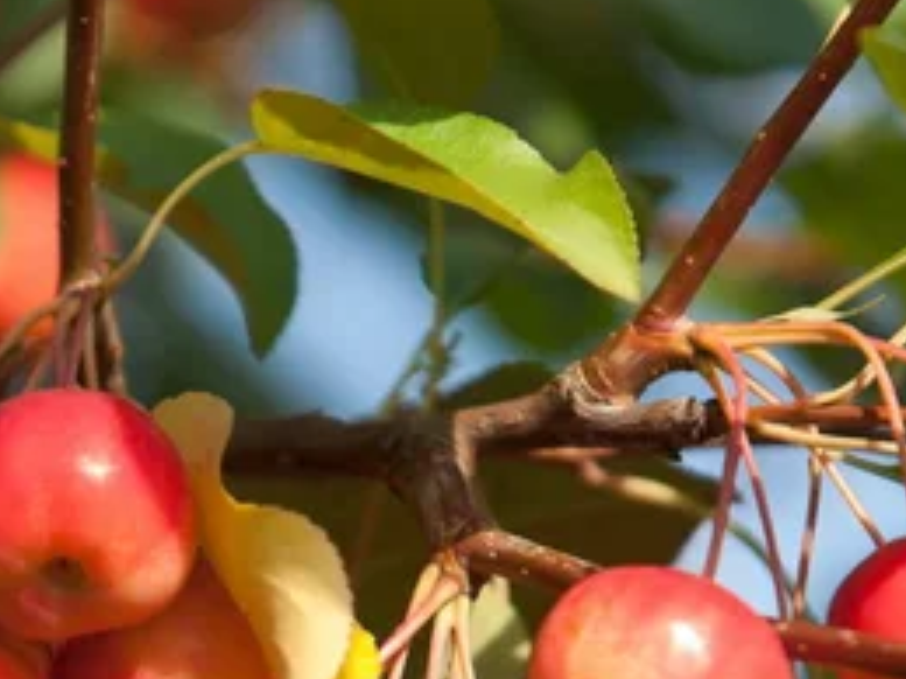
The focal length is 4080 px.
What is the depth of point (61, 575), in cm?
39.2
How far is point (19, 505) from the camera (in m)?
0.391
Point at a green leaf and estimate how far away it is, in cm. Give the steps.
Location: (470, 176)
Endpoints: (257, 96), (634, 236)
Apparent size = √((634 - 257)² + (236 - 96)²) = 402 px
Actual size ≈ 3.9 cm
Depth = focal length × actual size / apparent size = 4080 × 3.9 / 402 = 39.6 cm
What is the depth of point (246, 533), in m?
0.396
